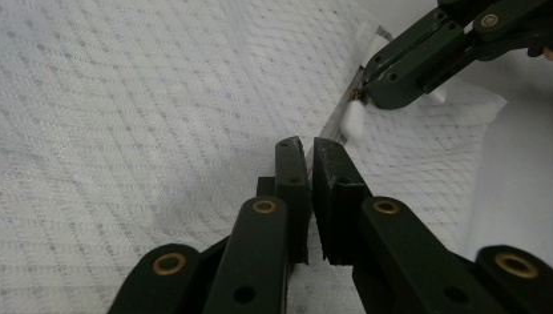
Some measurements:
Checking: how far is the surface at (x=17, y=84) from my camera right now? Its depth is about 9.2 cm.
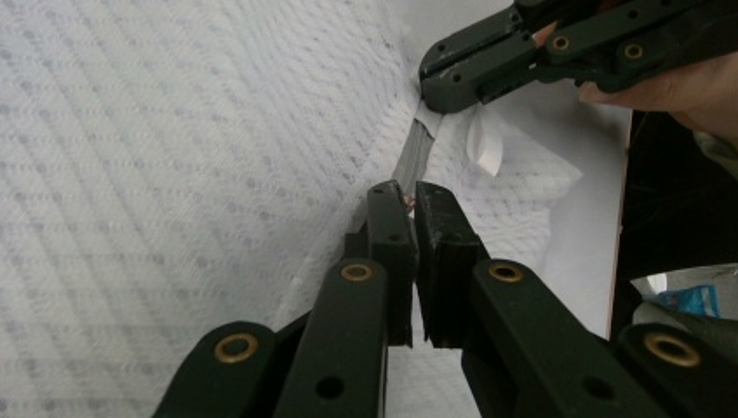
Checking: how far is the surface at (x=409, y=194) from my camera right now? Its depth is about 13.4 cm.
